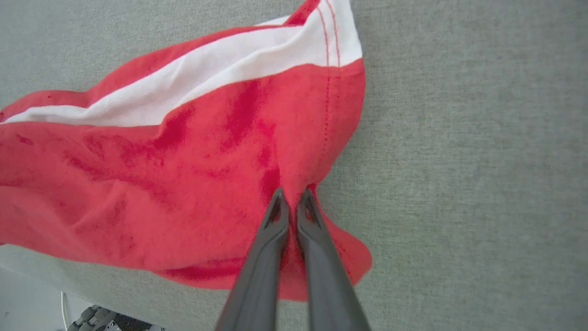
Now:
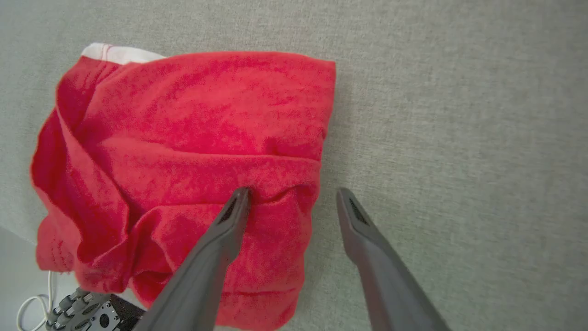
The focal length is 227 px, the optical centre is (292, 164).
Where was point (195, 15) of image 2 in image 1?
[107, 35]
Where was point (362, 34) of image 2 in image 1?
[241, 19]
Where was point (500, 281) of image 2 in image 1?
[394, 220]
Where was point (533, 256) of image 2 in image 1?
[419, 190]
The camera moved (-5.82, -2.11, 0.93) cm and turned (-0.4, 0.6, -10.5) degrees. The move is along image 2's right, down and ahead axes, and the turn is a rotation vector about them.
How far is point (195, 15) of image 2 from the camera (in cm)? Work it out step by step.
Same point in image 1: (107, 35)
Lens distortion: too large to triangulate
Estimated depth ≈ 16.8 cm
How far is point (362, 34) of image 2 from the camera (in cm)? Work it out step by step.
Same point in image 1: (241, 19)
Lens distortion: small
Corrected for the turn = (241, 19) rotated by (0.4, -0.6, 10.5) degrees = (266, 9)
Shift in x = 266 - 362 = -96 px
Pixels from centre = 266 - 292 = -26 px
Depth = (focal length × move right - pixels from centre × move ahead) / shift = (227 × (-5.82) - (-26) × 0.93) / (-96) = (-1321.14 - (-24.18)) / (-96) = -1296.96 / (-96) = 13.5 cm
